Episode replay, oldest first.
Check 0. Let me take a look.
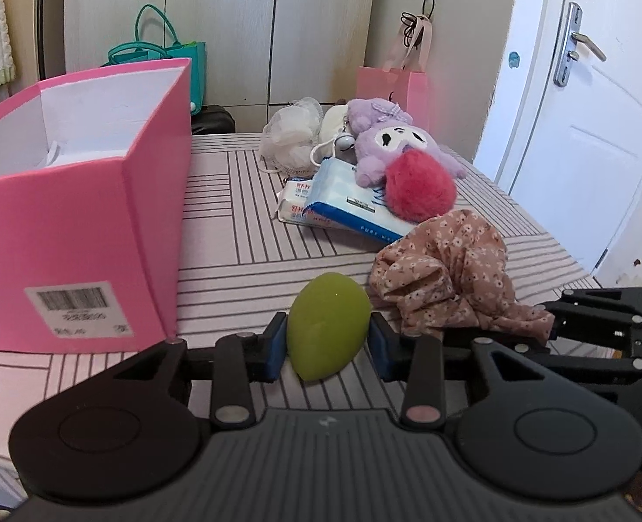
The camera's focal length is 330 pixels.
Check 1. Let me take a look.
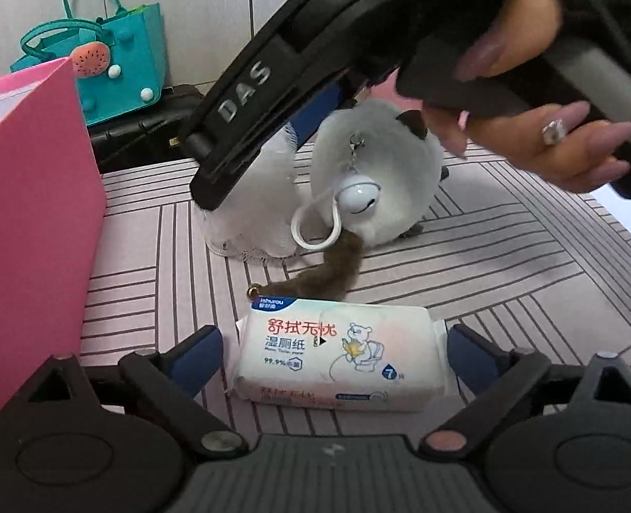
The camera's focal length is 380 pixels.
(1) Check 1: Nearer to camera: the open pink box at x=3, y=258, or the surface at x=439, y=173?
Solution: The open pink box at x=3, y=258.
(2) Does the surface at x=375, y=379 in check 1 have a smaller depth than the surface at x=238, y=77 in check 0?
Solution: Yes.
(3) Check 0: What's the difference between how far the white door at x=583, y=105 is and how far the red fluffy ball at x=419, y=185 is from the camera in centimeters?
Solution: 34.5 cm.
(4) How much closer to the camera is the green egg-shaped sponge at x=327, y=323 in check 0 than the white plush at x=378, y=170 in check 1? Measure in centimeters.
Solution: 3.4 cm.
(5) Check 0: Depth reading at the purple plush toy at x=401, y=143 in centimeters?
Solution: 25.5 cm.
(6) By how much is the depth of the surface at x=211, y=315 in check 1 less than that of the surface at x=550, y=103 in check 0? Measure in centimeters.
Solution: 36.9 cm.
